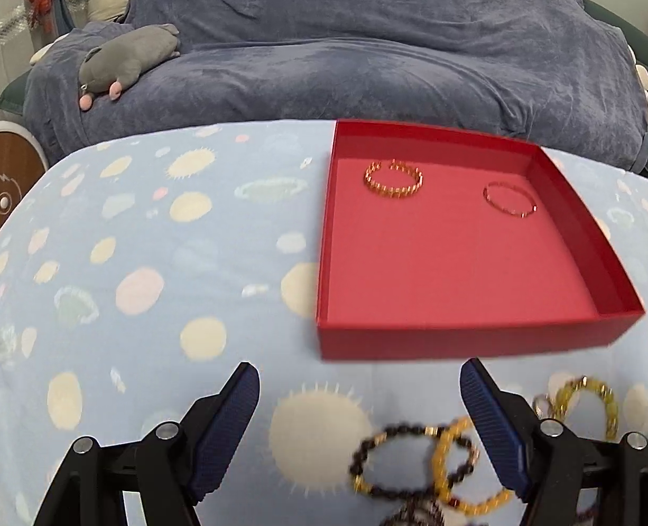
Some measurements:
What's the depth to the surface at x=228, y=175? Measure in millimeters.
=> Around 342 millimeters
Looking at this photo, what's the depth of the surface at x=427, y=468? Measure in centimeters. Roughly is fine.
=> Around 15 centimeters
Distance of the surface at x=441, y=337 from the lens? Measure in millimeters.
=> Around 167 millimeters
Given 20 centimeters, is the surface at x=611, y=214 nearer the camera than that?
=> No
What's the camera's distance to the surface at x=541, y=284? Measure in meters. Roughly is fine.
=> Around 0.23 meters
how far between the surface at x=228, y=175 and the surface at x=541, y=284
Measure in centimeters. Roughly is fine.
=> Around 33 centimeters
